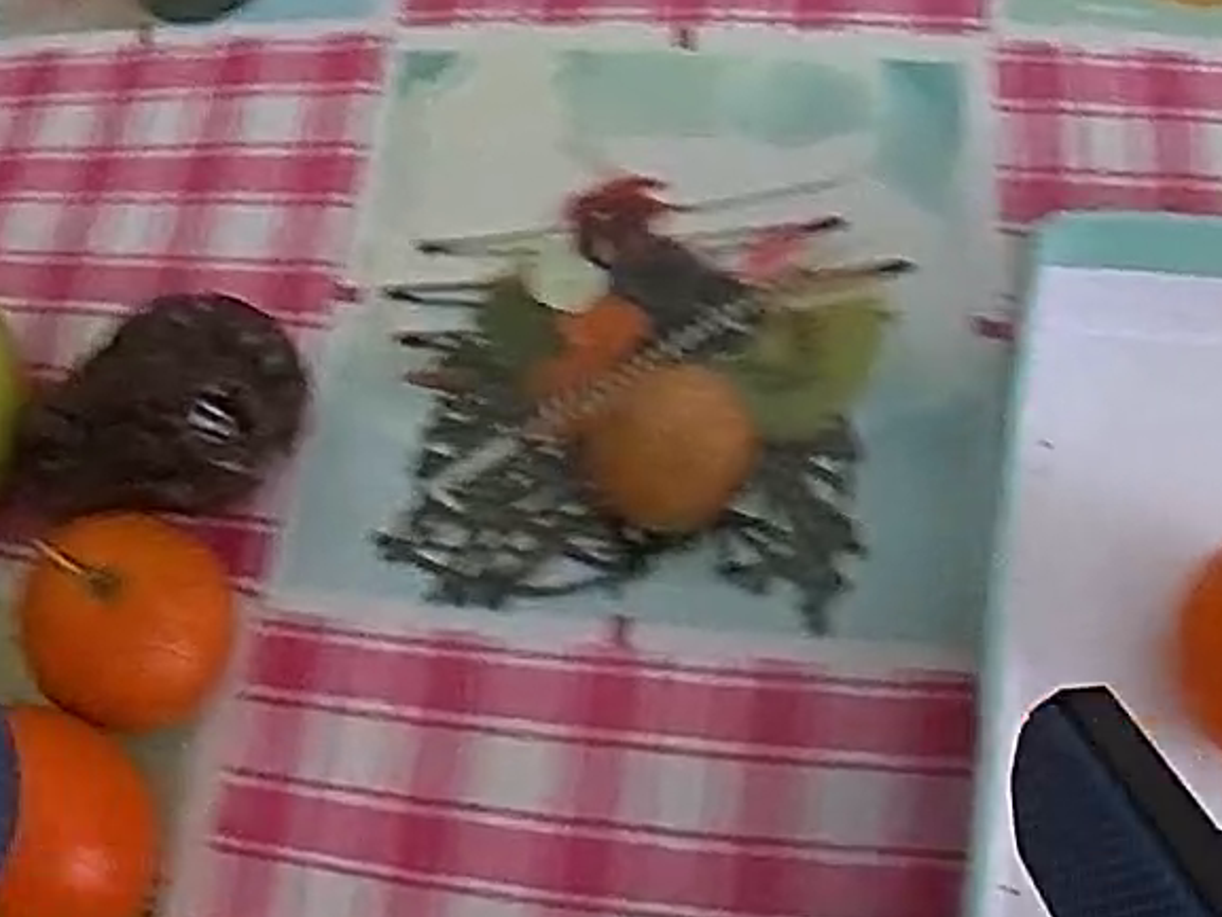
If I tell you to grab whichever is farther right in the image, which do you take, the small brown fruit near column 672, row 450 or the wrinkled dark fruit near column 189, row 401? the small brown fruit
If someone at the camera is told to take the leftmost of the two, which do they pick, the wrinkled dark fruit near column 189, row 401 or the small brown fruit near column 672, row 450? the wrinkled dark fruit
